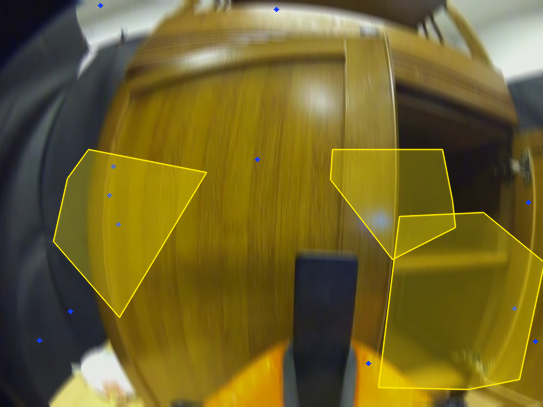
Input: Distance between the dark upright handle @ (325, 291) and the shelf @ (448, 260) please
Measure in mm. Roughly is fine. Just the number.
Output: 227
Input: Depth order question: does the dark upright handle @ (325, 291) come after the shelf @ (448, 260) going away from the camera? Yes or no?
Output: no
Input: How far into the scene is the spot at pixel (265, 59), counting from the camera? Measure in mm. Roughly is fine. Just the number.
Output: 176
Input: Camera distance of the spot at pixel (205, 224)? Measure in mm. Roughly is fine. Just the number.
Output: 180
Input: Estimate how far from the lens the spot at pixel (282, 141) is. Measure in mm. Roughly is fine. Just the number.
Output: 174
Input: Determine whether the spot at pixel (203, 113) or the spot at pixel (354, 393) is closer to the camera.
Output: spot at pixel (354, 393)
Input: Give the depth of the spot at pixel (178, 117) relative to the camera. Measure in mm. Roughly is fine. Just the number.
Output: 187
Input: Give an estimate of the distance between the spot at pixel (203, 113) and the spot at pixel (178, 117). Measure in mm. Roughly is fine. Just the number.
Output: 23
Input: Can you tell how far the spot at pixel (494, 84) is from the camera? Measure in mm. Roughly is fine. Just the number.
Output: 240
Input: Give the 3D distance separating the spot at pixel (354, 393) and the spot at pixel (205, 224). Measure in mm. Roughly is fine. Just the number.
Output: 152
